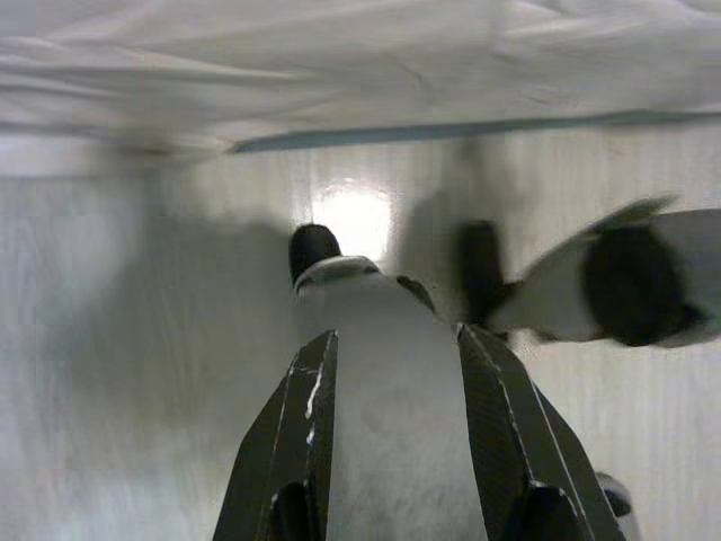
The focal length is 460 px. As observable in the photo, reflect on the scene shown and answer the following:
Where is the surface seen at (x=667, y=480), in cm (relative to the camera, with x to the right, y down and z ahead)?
(53.0, 37.1, 80.2)

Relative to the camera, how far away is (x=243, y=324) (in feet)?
1.940

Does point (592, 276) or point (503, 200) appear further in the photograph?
point (503, 200)

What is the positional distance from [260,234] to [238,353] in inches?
6.14

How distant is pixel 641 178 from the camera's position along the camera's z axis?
684 mm

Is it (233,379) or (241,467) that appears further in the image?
(233,379)

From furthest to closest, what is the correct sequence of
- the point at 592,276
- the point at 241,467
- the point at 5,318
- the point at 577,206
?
1. the point at 577,206
2. the point at 5,318
3. the point at 592,276
4. the point at 241,467

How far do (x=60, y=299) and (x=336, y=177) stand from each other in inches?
14.89

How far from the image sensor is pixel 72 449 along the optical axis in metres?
0.579

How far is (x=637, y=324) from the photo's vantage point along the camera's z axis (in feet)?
1.043

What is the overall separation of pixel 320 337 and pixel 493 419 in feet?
0.136

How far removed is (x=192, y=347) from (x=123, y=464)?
17.7 cm

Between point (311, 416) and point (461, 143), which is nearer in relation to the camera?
point (311, 416)

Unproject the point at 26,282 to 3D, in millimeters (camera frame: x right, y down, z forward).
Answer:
(-410, 16, 552)

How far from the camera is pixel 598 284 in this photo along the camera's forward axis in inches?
13.36

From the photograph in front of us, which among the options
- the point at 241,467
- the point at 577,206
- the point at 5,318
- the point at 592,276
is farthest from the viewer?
the point at 577,206

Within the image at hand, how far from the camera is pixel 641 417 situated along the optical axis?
785mm

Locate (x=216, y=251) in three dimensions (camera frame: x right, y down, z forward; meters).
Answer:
(-0.187, -0.021, 0.579)

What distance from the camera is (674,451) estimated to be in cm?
79.8

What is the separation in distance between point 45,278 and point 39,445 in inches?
8.34

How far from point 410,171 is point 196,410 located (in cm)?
42.6

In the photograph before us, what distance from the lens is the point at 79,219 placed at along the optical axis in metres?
0.552

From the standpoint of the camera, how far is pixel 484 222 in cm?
65.8
